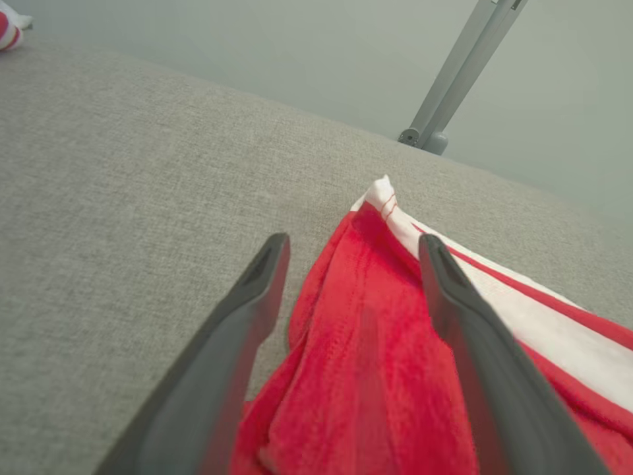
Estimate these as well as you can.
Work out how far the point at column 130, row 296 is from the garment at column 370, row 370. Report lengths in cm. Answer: Around 9.6 centimetres.
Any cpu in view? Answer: no
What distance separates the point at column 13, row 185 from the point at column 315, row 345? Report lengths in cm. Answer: That's roughly 14.6 centimetres.
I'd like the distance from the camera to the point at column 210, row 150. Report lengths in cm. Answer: Somewhere near 19.1 centimetres.
